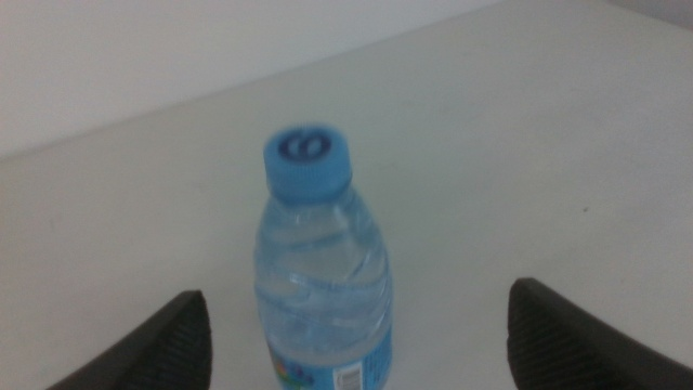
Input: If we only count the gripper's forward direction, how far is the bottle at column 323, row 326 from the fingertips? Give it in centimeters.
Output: Moving straight along its axis, the tool tip reaches the level of the bottle at column 323, row 326 after 8.5 centimeters.
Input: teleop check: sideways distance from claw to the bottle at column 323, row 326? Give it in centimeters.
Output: I need to move sideways to line up with the bottle at column 323, row 326, and the move is 1.4 centimeters to the left.
